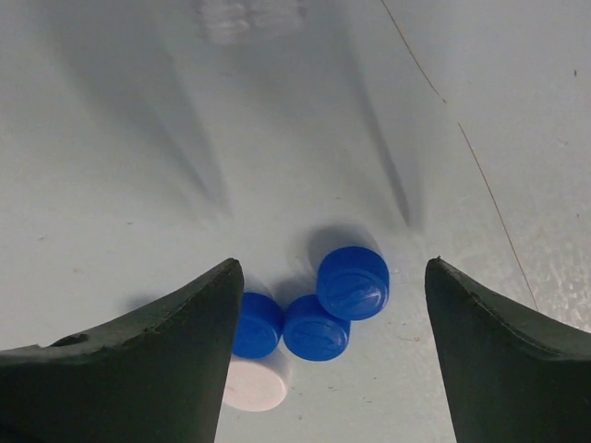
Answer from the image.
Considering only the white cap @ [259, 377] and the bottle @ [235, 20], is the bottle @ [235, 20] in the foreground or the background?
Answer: the foreground
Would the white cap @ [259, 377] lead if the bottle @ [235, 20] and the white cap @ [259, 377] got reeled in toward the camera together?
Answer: no
